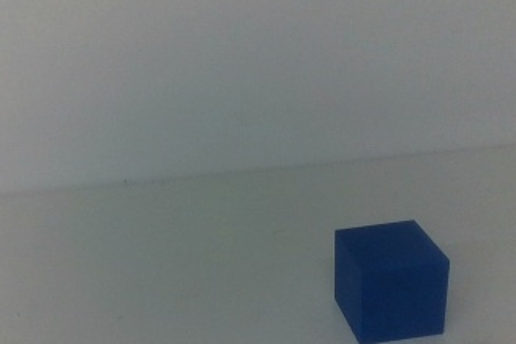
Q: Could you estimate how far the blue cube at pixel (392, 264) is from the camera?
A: About 15.3 in.
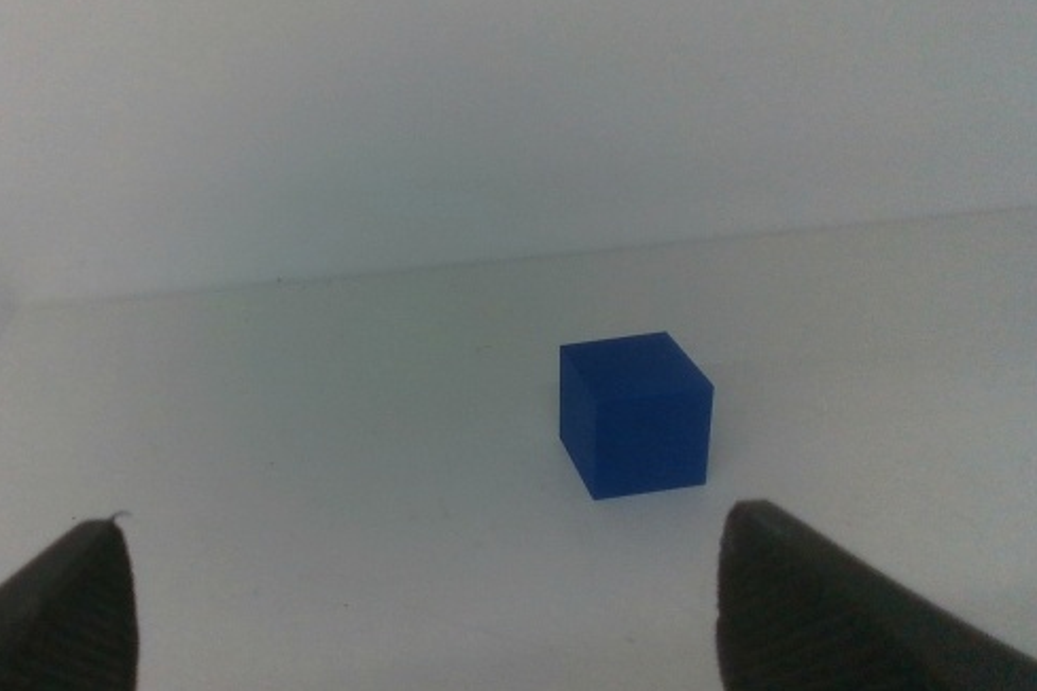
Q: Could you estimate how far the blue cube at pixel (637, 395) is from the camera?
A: About 15.2 in.
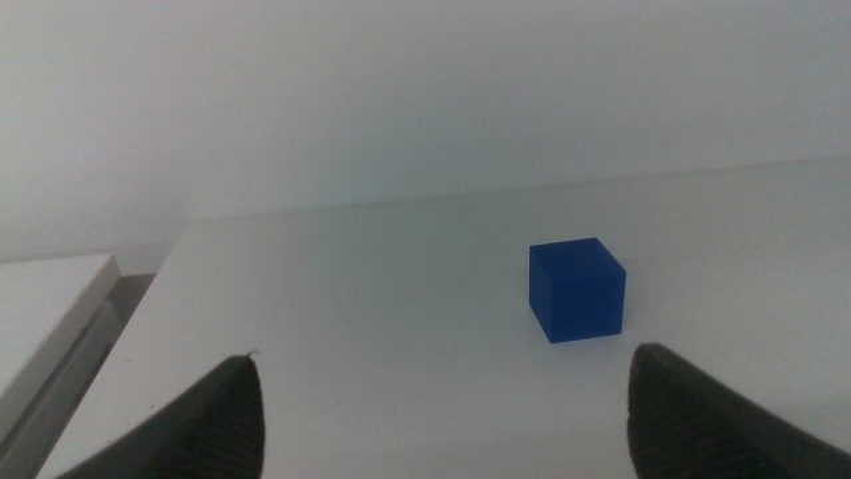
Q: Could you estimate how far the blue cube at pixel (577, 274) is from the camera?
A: About 15.3 in.
